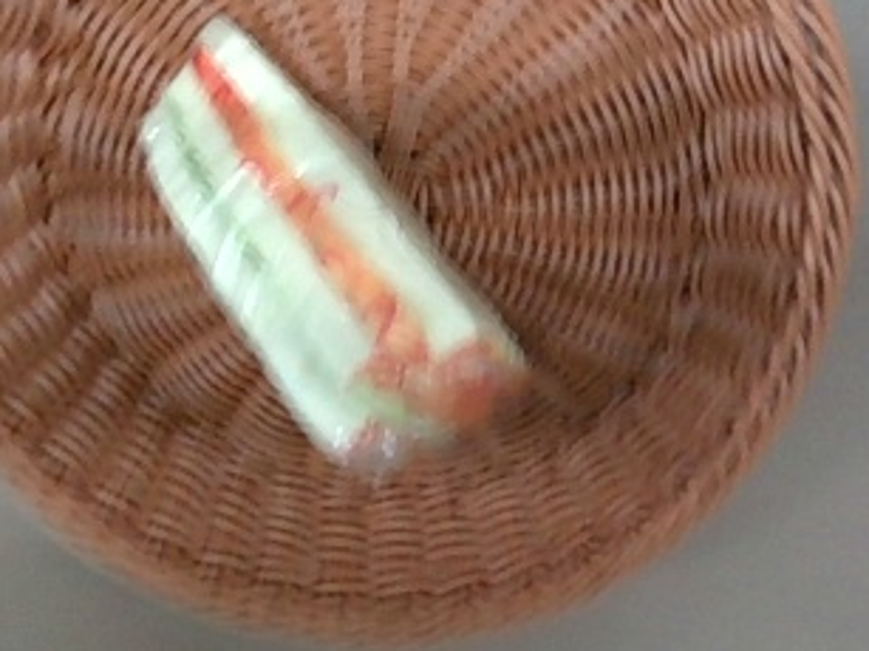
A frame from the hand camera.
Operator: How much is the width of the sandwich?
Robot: Around 0.054 m.
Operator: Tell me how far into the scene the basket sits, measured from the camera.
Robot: Around 0.326 m.
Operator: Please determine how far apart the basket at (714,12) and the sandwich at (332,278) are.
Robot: Around 0.144 m.
